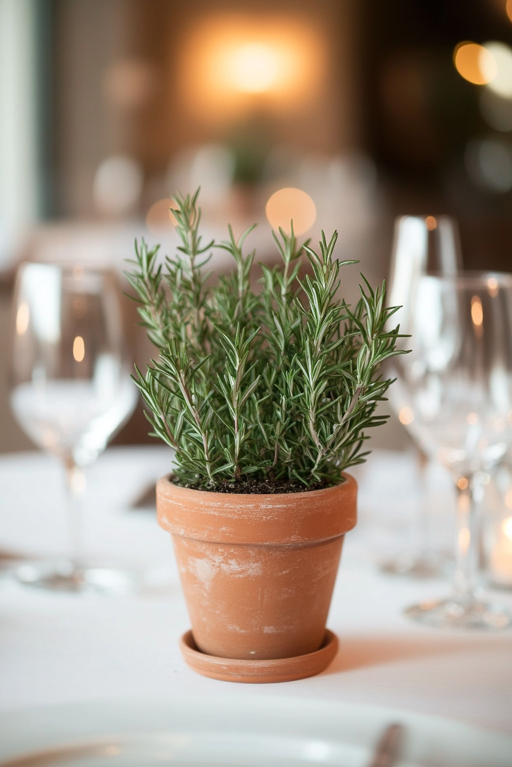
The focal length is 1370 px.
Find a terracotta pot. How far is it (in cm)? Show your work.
Position in the image: (258, 565)
Endpoints: (158, 521), (331, 593)
Apparent size = √((331 − 158)² + (593 − 521)²) = 187 px
Physical size ≈ 9.3 cm
Depth = focal length × physical size / apparent size = 1370 × 9.3 / 187 = 68.1 cm
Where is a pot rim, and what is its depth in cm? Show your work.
Position in the image: (258, 514)
Endpoints: (158, 514), (356, 514)
Apparent size = 356 − 158 = 198 px
Physical size ≈ 9.6 cm
Depth = focal length × physical size / apparent size = 1370 × 9.6 / 198 = 66.4 cm
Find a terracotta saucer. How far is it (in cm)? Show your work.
Position in the image: (258, 666)
Endpoints: (187, 664), (331, 659)
Apparent size = √((331 − 187)² + (664 − 659)²) = 144 px
Physical size ≈ 7.2 cm
Depth = focal length × physical size / apparent size = 1370 × 7.2 / 144 = 68.5 cm
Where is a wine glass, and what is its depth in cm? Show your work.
Position in the image: (405, 274)
Endpoints: (415, 574), (420, 216)
Apparent size = √((420 − 415)² + (574 − 216)²) = 358 px
Physical size ≈ 25.8 cm
Depth = focal length × physical size / apparent size = 1370 × 25.8 / 358 = 98.7 cm
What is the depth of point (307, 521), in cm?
66.5
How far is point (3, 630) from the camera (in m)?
0.77
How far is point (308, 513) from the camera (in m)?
0.66
